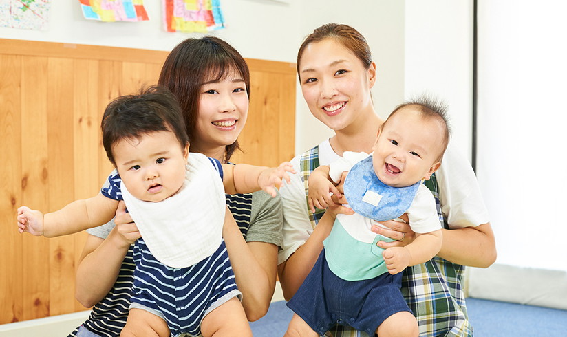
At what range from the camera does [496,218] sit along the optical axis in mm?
3688

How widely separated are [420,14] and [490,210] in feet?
4.83

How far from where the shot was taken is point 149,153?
4.23ft

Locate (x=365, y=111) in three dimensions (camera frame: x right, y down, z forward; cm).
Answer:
(28, -19, 175)

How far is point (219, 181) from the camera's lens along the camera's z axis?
1417mm

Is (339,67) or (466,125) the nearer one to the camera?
(339,67)

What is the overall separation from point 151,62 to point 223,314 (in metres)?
2.30

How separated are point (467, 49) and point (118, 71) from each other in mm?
2419

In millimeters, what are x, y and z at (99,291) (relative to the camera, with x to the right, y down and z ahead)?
(-525, 350, 1479)

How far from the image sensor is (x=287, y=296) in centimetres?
173

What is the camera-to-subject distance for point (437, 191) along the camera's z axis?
1.63m

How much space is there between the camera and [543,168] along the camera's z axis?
350cm

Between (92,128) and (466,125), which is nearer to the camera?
(92,128)

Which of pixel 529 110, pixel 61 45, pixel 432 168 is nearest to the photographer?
pixel 432 168

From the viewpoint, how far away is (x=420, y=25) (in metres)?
3.29

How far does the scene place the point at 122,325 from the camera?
1.51m

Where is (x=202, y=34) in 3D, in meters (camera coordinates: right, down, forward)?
(-0.54, -0.90, 3.47)

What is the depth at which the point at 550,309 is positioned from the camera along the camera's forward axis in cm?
353

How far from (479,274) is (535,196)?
69 centimetres

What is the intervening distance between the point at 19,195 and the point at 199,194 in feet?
6.40

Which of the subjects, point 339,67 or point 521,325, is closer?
point 339,67

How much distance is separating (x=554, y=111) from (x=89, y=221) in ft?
10.3

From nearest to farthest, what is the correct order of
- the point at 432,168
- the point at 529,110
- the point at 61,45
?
the point at 432,168, the point at 61,45, the point at 529,110
